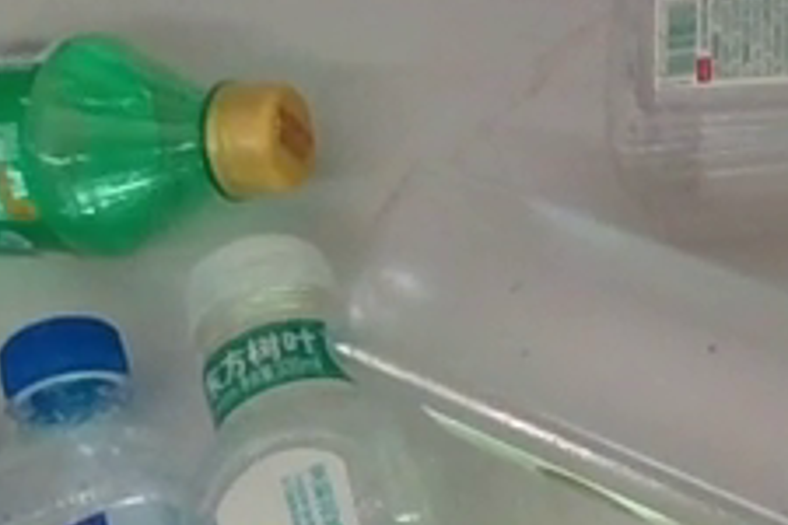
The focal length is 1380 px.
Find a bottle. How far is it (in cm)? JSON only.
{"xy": [71, 145], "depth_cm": 35.9}
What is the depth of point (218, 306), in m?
0.347
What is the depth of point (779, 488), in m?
0.279
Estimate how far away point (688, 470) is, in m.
0.287
